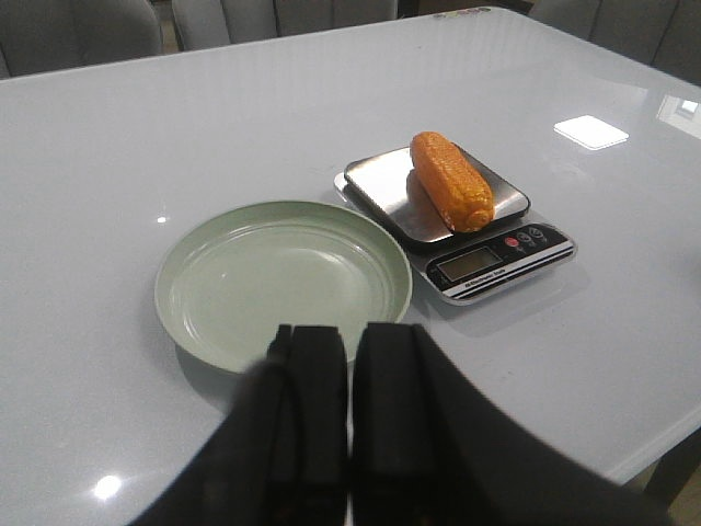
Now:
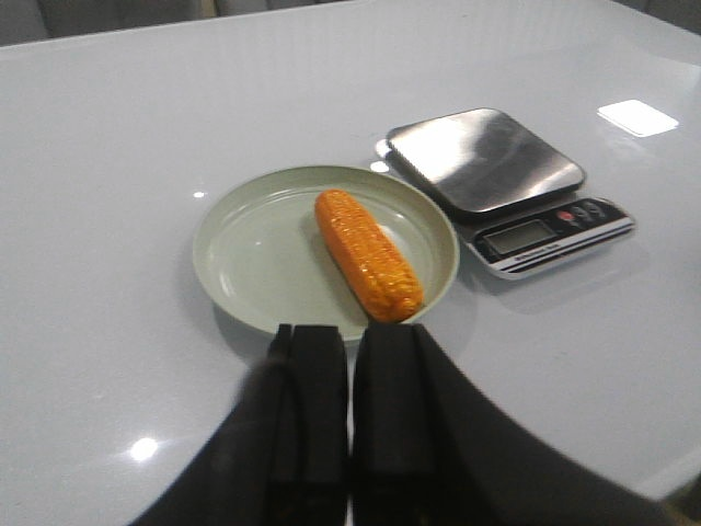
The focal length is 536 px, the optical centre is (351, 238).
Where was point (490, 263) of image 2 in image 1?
[441, 290]
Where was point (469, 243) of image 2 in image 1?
[422, 272]
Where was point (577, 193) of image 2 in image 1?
[523, 219]
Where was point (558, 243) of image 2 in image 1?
[504, 268]
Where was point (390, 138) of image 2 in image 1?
[348, 171]
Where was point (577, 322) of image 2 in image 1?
[524, 343]
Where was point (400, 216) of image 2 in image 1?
[359, 248]
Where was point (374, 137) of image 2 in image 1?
[333, 168]
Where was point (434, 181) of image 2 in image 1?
[388, 212]
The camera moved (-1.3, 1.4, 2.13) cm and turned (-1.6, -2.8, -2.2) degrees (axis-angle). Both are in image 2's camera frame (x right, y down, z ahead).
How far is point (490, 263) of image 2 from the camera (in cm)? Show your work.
In image 1: (441, 290)
Lens distortion: small
Corrected for the turn = (441, 290) rotated by (1.6, 2.8, 2.2) degrees = (466, 279)
Shift in x = 466 - 490 = -24 px
Pixels from centre = 466 - 351 = 115 px
Depth = (focal length · move right - pixels from centre · move ahead) / shift = (536 · (-1.3) - 115 · 2.13) / (-24) = (-696.8 - 244.95) / (-24) = -941.75 / (-24) = 39.2 cm
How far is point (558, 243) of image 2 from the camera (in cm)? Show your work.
In image 1: (504, 268)
Lens distortion: small
Corrected for the turn = (504, 268) rotated by (1.6, 2.8, 2.2) degrees = (532, 260)
Shift in x = 532 - 558 = -26 px
Pixels from centre = 532 - 351 = 181 px
Depth = (focal length · move right - pixels from centre · move ahead) / shift = (536 · (-1.3) - 181 · 2.13) / (-26) = (-696.8 - 385.53) / (-26) = -1082.33 / (-26) = 41.6 cm
